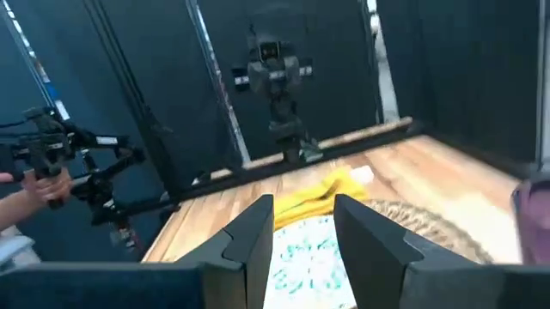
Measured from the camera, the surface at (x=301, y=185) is 691 millimetres away.
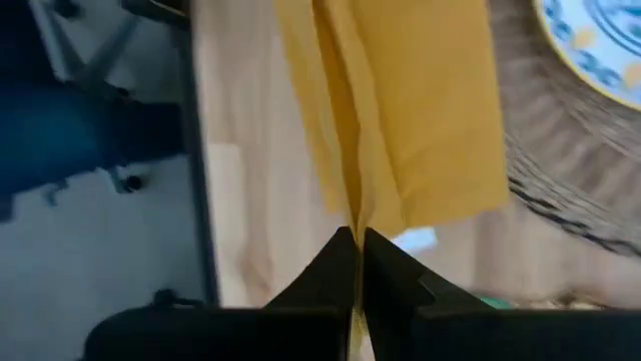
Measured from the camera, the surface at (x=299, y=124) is 264 millimetres away.
